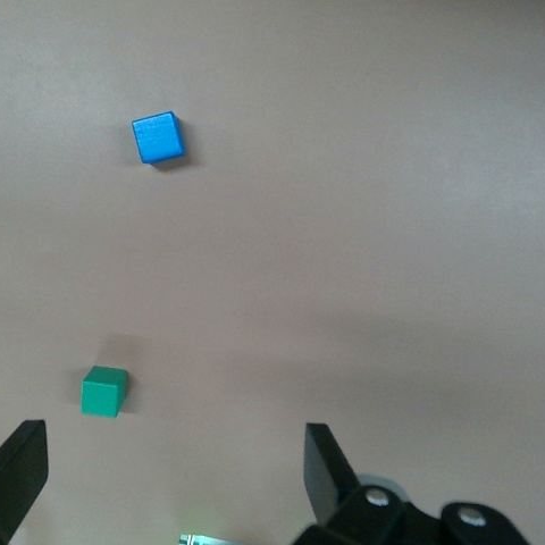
[request] Suppose I mirror this picture across its horizontal axis. Would the green cube at pixel column 105, row 392 then appear on the right or left?
[a] left
[b] right
[reply] a
[request] Suppose a haze effect is added that grows stronger toward the bottom of the picture; which of the blue block at pixel column 158, row 137 or the green cube at pixel column 105, row 392 looks hazier?
[a] the blue block
[b] the green cube
[reply] b
[request] Suppose the picture is rotated 270 degrees counterclockwise. Is the green cube at pixel column 105, row 392 then in the top or bottom half?
[a] bottom
[b] top
[reply] b
